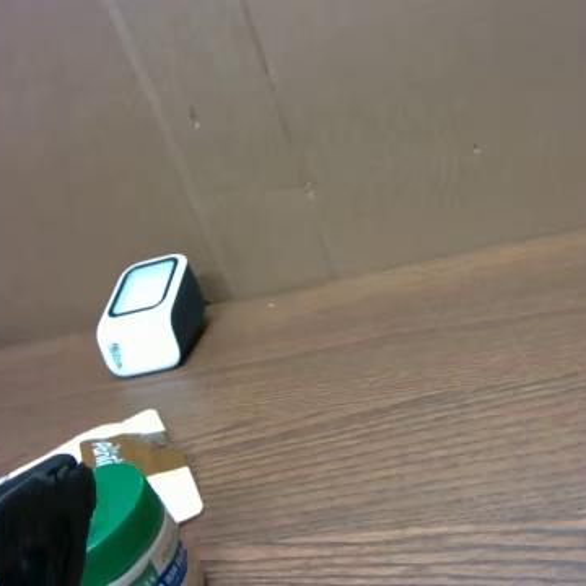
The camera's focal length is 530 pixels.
Determine the physical width of the white barcode scanner @ (150, 324).
12.3cm
Between the green-lidded jar @ (135, 551) and the white barcode scanner @ (150, 324), which is further from where the shot was taken?
The white barcode scanner
